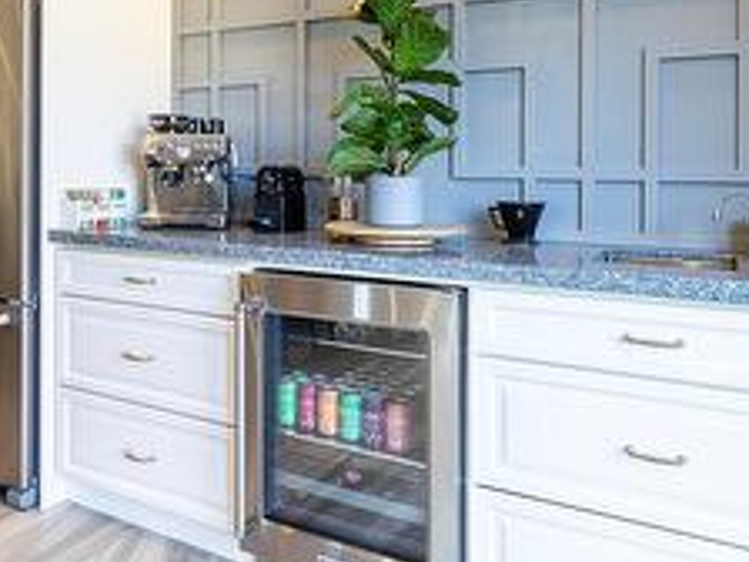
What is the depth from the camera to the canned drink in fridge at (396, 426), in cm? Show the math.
Opposite edges: (398, 397), (398, 455)
True size across the view ≈ 14.9 cm
Size in pixels = 455 - 397 = 58 px
Focal length ≈ 720 px
Distance from the camera = focal length · true size / size in pixels = 720 · 14.9 / 58 = 185.0 cm
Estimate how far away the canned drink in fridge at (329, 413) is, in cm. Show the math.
Opposite edges: (329, 383), (328, 437)
True size across the view ≈ 14.7 cm
Size in pixels = √((329 - 328)² + (437 - 383)²) = 54 px
Distance from the camera = focal length · true size / size in pixels = 720 · 14.7 / 54 = 196.0 cm
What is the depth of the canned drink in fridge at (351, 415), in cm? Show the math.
Opposite edges: (352, 386), (351, 444)
True size across the view ≈ 15.6 cm
Size in pixels = √((352 - 351)² + (444 - 386)²) = 58 px
Distance from the camera = focal length · true size / size in pixels = 720 · 15.6 / 58 = 193.7 cm
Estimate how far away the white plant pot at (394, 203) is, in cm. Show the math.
Opposite edges: (365, 200), (423, 200)
True size across the view ≈ 16.8 cm
Size in pixels = 423 - 365 = 58 px
Distance from the camera = focal length · true size / size in pixels = 720 · 16.8 / 58 = 208.6 cm
